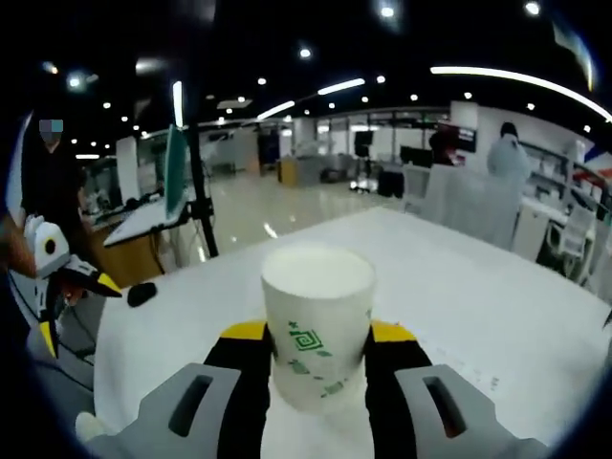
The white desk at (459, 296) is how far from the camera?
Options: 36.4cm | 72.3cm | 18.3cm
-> 36.4cm
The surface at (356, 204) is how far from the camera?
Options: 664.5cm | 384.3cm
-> 384.3cm
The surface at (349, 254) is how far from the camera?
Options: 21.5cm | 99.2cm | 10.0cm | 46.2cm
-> 10.0cm
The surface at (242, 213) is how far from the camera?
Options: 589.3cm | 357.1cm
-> 357.1cm
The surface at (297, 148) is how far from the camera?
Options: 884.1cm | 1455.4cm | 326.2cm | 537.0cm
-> 537.0cm
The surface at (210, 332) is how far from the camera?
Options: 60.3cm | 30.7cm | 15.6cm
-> 30.7cm
